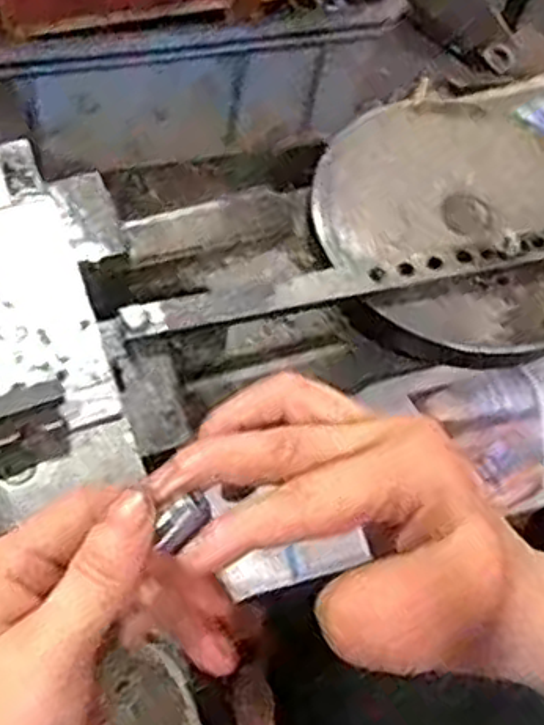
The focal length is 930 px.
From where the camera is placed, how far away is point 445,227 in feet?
1.93

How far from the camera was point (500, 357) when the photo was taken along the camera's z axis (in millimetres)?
568

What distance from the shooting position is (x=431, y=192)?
0.61 metres

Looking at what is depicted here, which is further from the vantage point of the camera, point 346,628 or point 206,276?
point 206,276

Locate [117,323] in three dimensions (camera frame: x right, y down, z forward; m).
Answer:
(-0.088, -0.023, 0.516)

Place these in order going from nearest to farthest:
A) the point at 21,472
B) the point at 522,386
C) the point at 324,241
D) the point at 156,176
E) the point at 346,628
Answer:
the point at 346,628
the point at 21,472
the point at 324,241
the point at 522,386
the point at 156,176

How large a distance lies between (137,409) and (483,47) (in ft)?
1.75

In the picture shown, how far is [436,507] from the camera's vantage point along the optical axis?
0.29m

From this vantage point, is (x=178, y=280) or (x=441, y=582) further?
(x=178, y=280)

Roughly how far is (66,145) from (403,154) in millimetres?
276

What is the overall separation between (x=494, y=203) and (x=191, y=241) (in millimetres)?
194

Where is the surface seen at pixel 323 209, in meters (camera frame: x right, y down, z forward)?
(0.031, -0.096, 0.586)

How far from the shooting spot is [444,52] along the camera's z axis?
0.85 meters

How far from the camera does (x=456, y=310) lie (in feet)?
1.83

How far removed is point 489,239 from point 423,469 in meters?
0.31

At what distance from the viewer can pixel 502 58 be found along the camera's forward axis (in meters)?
0.85

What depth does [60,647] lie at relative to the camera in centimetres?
27.2

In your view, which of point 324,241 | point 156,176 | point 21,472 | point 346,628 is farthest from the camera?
point 156,176

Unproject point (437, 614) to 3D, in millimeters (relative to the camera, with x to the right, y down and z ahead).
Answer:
(47, 73, 282)

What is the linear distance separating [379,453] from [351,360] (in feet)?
0.89

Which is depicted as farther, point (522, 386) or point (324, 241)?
point (522, 386)

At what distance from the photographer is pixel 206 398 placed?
557mm

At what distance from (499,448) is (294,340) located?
173mm
